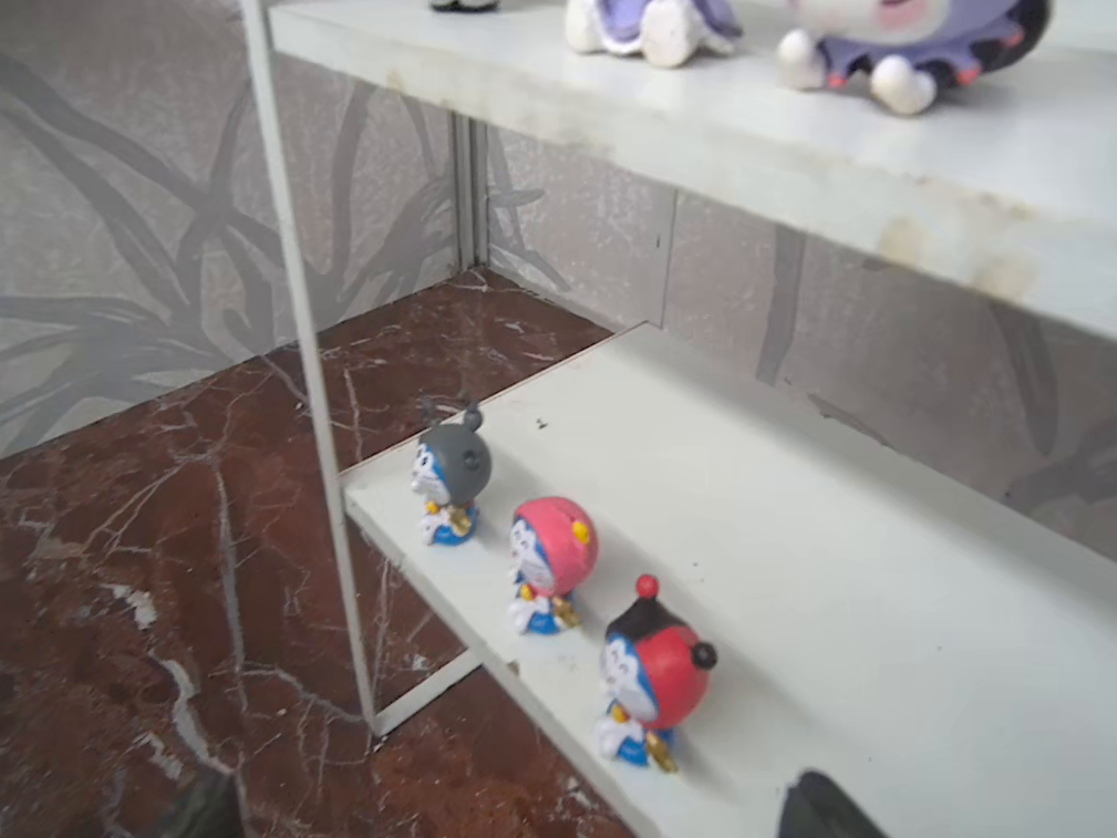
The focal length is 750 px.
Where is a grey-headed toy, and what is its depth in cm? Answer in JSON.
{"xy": [450, 475], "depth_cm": 26.4}
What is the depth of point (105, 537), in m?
0.53
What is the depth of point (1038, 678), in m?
0.23
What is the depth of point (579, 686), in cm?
23.5
